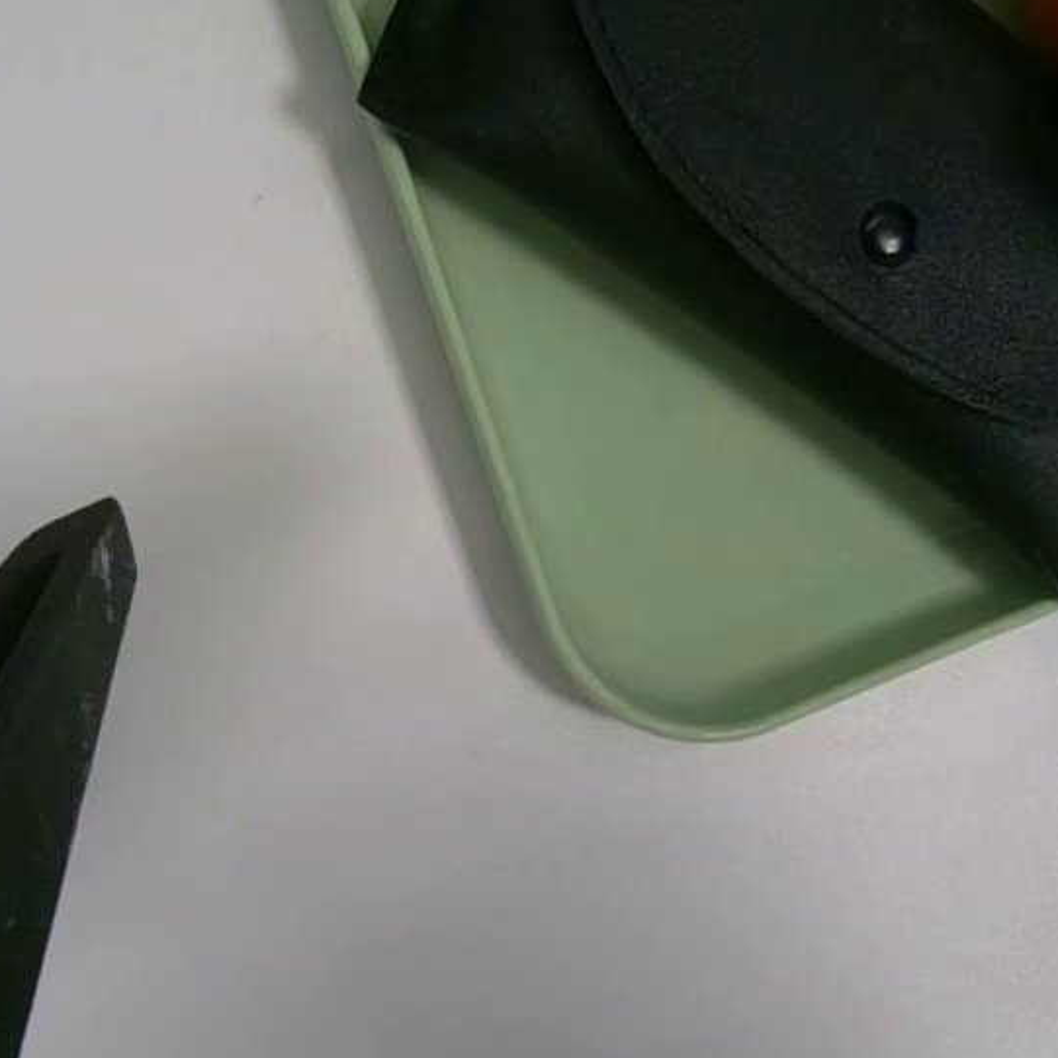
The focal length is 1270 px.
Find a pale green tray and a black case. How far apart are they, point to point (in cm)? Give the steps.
Pale green tray: at (755, 566), depth ≈ 24.0 cm
Black case: at (677, 47), depth ≈ 19.1 cm
Gap across the image ≈ 8.1 cm
Depth gap = 24.0 - 19.1 = 4.9 cm
Total distance = √(gap across the image² + depth gap²) = √(8.1² + 4.9²) = 9.5 cm
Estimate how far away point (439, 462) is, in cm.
22.9
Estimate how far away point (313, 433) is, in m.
0.22
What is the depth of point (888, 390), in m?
0.21
